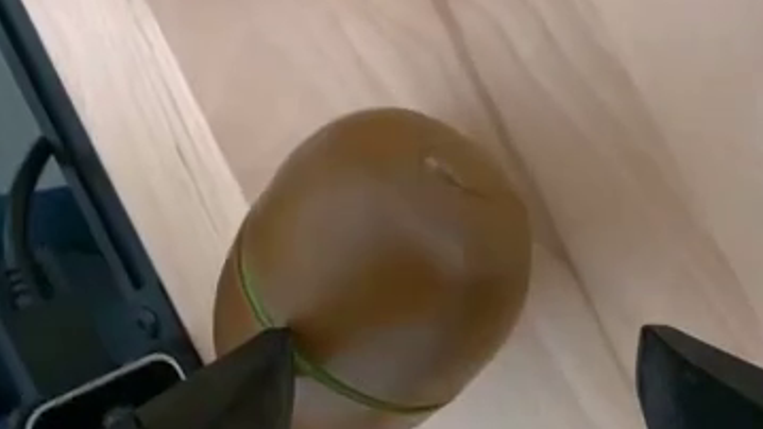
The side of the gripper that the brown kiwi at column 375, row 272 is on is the left.
